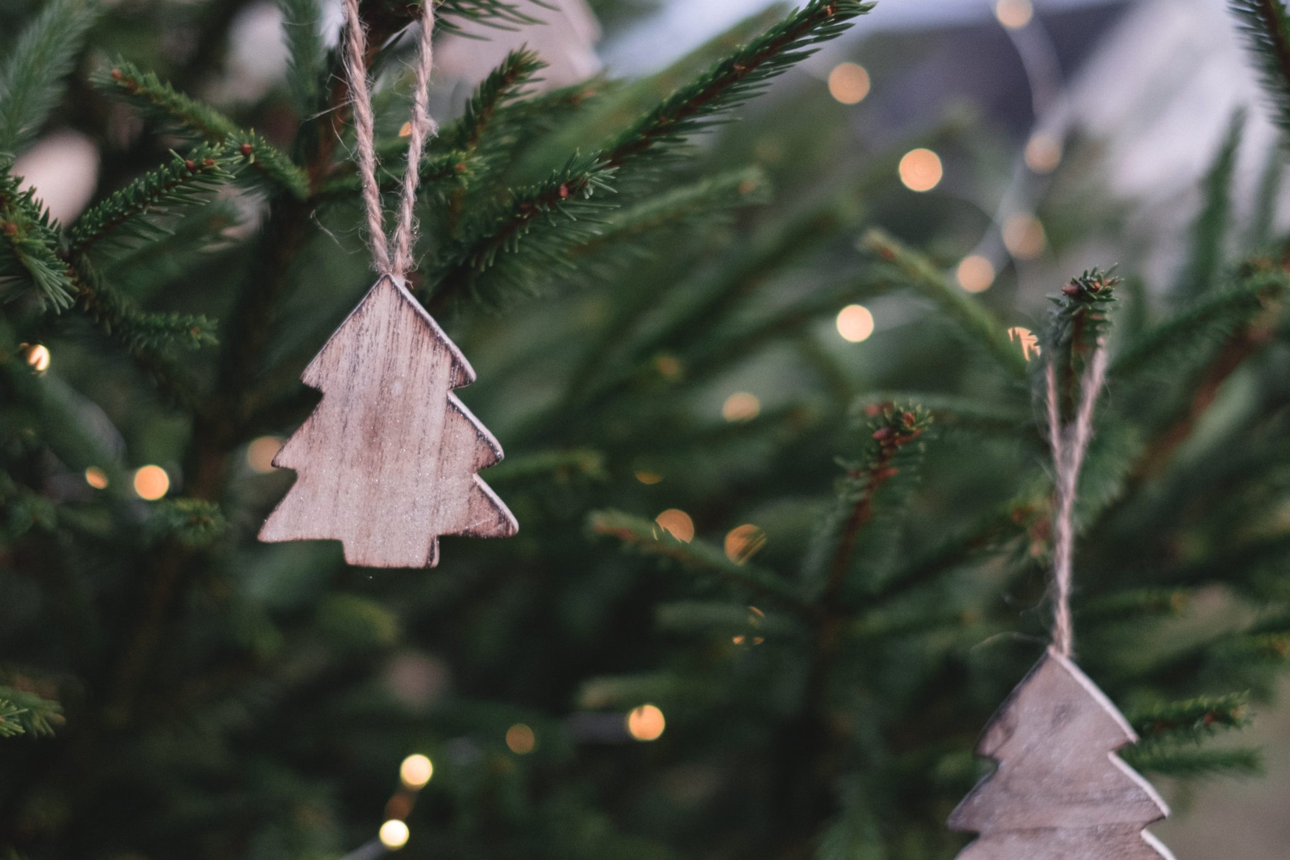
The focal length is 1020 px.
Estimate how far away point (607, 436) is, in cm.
36.9
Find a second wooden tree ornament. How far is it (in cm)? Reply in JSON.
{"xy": [388, 442], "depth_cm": 24.0}
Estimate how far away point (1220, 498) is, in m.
0.355
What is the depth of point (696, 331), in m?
0.360
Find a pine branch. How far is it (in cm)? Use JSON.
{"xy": [693, 555], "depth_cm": 27.5}
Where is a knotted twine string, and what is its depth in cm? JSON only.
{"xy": [1068, 485], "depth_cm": 25.2}
